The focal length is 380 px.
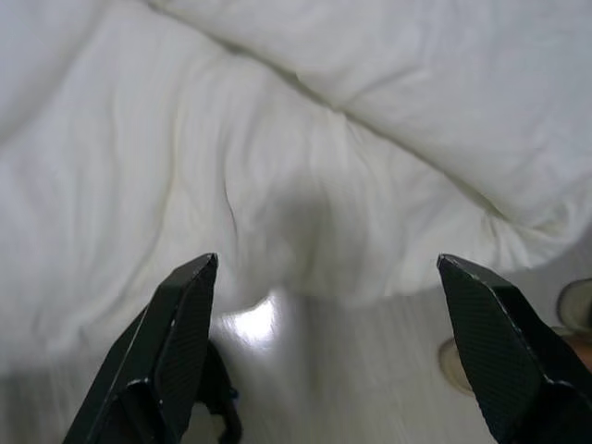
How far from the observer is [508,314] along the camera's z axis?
80 mm

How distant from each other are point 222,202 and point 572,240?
269mm

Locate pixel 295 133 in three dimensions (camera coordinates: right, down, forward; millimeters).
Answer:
(-1, -59, 269)

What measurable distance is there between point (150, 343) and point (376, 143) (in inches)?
8.99

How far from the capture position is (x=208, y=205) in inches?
10.00

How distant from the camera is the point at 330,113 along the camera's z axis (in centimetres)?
27.0

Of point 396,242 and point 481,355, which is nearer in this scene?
point 481,355

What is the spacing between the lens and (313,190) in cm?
26.7

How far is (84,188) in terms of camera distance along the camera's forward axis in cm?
24.7

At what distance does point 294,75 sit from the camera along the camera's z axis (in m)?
0.283

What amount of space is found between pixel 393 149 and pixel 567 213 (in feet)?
0.474

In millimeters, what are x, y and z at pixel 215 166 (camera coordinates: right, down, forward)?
(-55, -34, 258)

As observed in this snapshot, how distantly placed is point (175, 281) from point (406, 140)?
215 mm

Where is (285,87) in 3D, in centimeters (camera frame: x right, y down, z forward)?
(-0.8, -9.2, 27.0)

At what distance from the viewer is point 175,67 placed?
0.267 meters

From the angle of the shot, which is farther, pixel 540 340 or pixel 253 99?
pixel 253 99

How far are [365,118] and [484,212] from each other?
0.132 m

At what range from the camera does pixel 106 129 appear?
25.5 cm

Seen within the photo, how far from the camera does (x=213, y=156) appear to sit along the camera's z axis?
0.849 feet

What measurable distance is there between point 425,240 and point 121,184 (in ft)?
0.762

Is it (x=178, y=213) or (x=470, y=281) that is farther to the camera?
(x=178, y=213)
